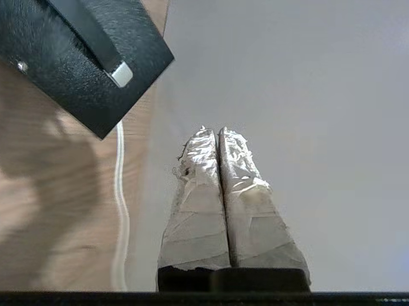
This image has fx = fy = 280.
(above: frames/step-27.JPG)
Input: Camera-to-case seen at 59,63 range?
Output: Roughly 11 inches from the viewpoint.
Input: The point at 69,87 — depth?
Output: Roughly 12 inches.
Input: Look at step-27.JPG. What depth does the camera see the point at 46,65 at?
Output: Approximately 11 inches.
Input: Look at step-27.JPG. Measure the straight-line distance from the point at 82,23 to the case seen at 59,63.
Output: About 2 inches.
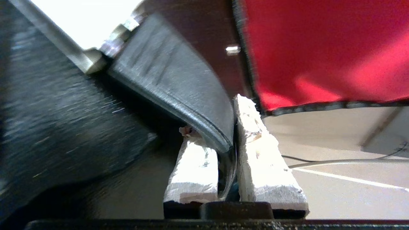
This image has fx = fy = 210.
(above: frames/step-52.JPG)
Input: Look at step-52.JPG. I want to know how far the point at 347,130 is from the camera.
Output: Its depth is about 14 inches.
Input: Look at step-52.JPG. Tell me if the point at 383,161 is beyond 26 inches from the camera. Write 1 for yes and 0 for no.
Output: 0
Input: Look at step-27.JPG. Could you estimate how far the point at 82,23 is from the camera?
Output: It's roughly 11 inches from the lens.
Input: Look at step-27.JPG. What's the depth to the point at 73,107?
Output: It's roughly 13 inches from the lens.
